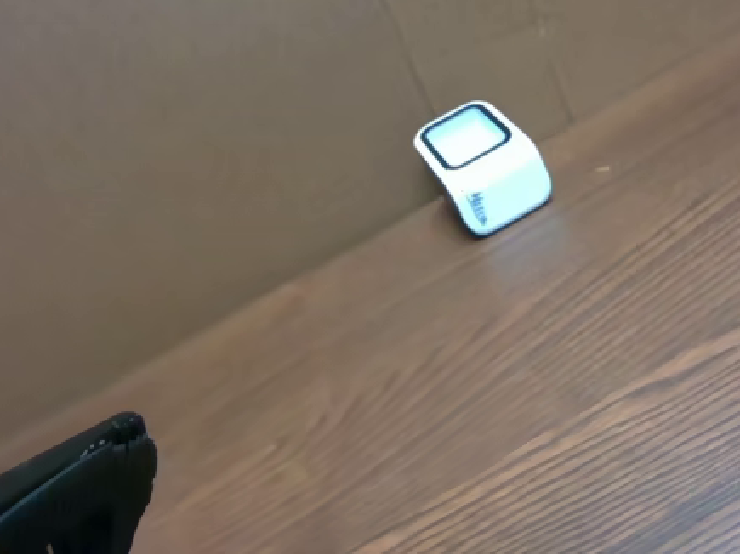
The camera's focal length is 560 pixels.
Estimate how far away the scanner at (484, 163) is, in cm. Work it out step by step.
Physical size ≈ 9.1 cm
Edge pixels: (444, 189), (528, 137)
Size in pixels = √((528 − 444)² + (189 − 137)²) = 99 px
Depth = focal length × physical size ÷ size in pixels = 560 × 9.1 ÷ 99 = 51.5 cm
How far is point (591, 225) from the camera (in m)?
0.456
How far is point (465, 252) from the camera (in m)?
0.511
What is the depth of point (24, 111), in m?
0.528
